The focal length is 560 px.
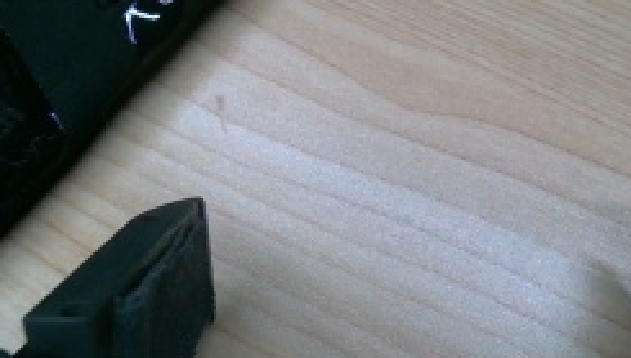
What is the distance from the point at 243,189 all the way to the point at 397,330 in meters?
0.043

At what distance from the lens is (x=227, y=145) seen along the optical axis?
12.4 centimetres

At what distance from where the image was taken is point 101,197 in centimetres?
12.0

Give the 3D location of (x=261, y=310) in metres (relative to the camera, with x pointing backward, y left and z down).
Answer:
(-0.105, 0.010, 0.024)

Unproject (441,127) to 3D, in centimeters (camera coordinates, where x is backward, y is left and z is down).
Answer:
(-12.1, -2.8, -1.1)

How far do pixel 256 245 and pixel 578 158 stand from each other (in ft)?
0.228

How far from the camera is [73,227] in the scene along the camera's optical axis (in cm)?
11.7

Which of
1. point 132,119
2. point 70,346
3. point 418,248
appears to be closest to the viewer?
point 70,346

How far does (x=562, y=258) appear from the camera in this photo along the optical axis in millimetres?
104

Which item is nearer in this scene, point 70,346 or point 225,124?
point 70,346

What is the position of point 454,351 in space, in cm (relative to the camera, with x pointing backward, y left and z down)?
(-9.7, -2.5, 3.1)

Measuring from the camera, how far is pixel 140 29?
0.130m

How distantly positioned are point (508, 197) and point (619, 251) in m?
0.024

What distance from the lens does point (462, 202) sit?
112 millimetres

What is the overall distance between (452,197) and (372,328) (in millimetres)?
32

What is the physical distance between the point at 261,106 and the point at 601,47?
3.23 inches

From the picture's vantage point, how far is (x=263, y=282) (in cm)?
10.8

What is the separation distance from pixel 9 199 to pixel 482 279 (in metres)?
0.093

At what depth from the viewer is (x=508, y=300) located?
0.101 meters

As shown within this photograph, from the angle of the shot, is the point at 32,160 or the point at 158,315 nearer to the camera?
the point at 158,315

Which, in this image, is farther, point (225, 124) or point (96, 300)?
point (225, 124)

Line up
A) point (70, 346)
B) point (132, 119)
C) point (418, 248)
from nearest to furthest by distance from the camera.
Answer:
point (70, 346) < point (418, 248) < point (132, 119)

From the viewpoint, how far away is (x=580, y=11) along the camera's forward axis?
0.443 ft
